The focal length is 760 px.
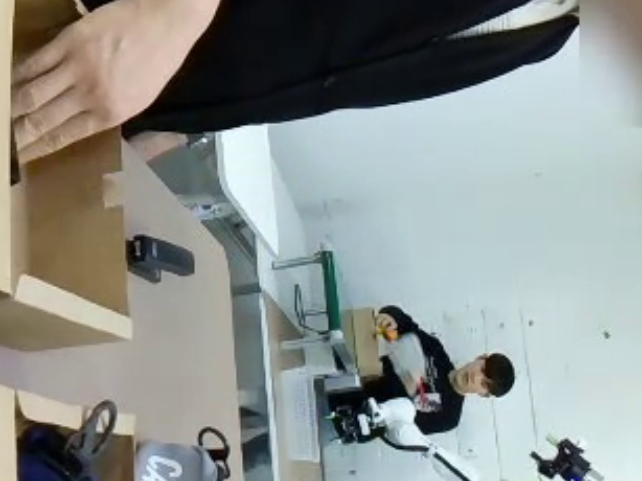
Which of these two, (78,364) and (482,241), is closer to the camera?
(78,364)

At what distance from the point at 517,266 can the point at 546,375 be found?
0.573 meters

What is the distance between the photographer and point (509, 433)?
11.604 ft

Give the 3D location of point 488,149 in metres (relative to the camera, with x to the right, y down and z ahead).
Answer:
(0.816, -0.449, 3.631)

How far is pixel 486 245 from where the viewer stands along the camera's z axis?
3857 millimetres

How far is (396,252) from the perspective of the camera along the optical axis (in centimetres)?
386.3

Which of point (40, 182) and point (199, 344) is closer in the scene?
point (40, 182)

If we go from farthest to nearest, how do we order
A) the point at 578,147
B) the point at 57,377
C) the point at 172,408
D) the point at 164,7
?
the point at 578,147 → the point at 172,408 → the point at 57,377 → the point at 164,7

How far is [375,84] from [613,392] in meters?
3.245

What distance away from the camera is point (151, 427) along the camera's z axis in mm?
796

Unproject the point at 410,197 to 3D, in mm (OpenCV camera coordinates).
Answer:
(472, -228, 3962)

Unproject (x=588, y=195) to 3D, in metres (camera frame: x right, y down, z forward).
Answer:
(1.442, -0.261, 3.928)

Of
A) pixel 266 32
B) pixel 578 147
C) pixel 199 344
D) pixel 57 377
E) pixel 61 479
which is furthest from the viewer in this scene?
pixel 578 147

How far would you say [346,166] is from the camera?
3.663m

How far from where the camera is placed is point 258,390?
212.9 cm

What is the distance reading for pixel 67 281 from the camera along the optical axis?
0.558m

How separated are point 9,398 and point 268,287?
6.052 feet

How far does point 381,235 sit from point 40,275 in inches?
132.69

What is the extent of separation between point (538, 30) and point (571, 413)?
315.3 cm

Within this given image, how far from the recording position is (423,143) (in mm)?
3522

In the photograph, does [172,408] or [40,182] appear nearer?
[40,182]

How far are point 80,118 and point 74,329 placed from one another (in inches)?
6.07

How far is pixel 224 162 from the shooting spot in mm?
1423
